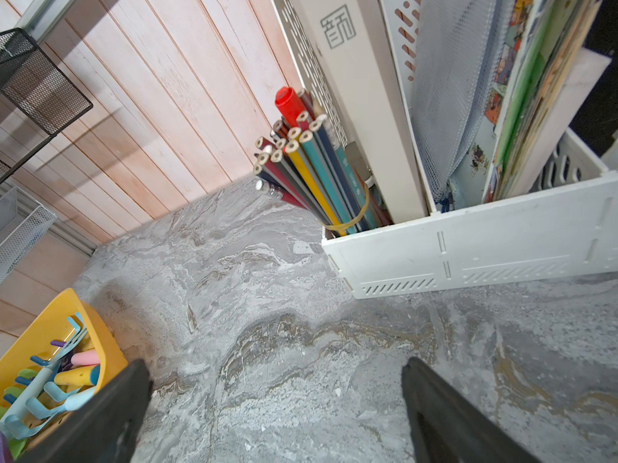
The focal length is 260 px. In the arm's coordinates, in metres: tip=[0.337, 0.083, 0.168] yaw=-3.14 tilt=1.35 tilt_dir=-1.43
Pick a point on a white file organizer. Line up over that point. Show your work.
White file organizer: at (487, 252)
Going straight down, the gripper lands at: (396, 456)
Offset right in the picture: about 0.108 m
Offset up in the picture: about 0.094 m
Picture right, in the arm's axes = (cos(yaw), sin(yaw)) = (cos(-3.14), sin(-3.14)) = (-1.000, -0.002)
Picture up, in the arm's axes = (-sin(yaw), cos(yaw)) = (0.002, -1.000)
Move = offset right * picture right + offset up * picture up = 0.108 * (-1.000, -0.002) + 0.094 * (0.002, -1.000) = (-0.108, -0.094) m
Target = tip + move = (0.337, 0.083) + (-0.108, -0.094) = (0.229, -0.011) m
Distance to move = sqrt((-0.108)^2 + (-0.094)^2) = 0.143 m
Already lined up (within 0.02 m)? 0.143 >= 0.02, so no
